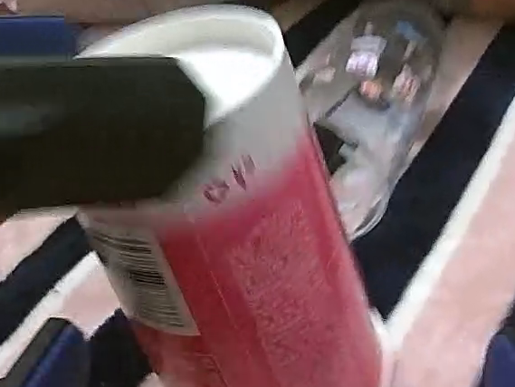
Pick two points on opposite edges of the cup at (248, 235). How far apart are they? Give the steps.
Real span ≈ 5.6 cm
Opposite edges: (109, 282), (336, 206)
Span in pixels = √((336 − 109)² + (282 − 206)²) = 239 px
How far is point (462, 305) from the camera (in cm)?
19.8
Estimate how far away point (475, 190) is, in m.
0.24
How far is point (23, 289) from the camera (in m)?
0.24
